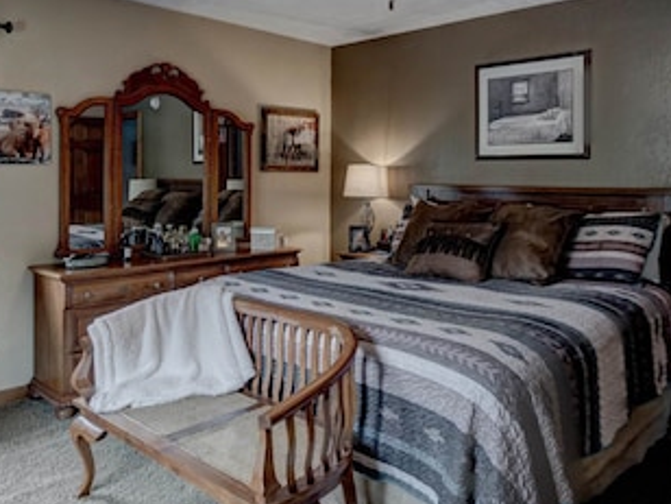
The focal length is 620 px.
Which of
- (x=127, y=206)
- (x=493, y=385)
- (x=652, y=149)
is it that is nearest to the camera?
(x=493, y=385)

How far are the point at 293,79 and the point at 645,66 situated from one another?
2.69 meters

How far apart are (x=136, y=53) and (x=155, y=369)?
233cm

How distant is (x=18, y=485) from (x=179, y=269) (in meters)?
1.43

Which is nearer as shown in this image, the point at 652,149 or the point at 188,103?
the point at 652,149

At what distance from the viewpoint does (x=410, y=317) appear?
2.44 meters

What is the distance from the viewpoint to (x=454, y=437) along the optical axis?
1.87 meters

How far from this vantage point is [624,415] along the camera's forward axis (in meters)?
2.43

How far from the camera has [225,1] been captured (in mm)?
3952

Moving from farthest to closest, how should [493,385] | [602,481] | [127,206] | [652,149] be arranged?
[127,206] > [652,149] > [602,481] > [493,385]

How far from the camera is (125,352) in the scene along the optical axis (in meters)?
2.58

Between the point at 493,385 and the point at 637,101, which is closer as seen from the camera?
the point at 493,385

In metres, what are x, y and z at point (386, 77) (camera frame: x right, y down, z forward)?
(0.42, -1.41, 4.81)

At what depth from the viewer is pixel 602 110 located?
3.64 m

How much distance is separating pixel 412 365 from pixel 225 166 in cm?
294

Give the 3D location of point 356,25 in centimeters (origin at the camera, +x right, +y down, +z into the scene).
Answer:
(16, -172, 449)

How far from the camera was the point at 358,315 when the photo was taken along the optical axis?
2.48m

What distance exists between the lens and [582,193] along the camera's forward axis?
3720 millimetres

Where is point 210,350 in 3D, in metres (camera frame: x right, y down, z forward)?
(-0.51, 0.39, 2.69)

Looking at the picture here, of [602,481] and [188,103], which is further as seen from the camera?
[188,103]

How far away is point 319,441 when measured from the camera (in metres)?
2.15

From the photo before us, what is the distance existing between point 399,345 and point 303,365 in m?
0.43

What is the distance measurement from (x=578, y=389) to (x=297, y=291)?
1.33 metres
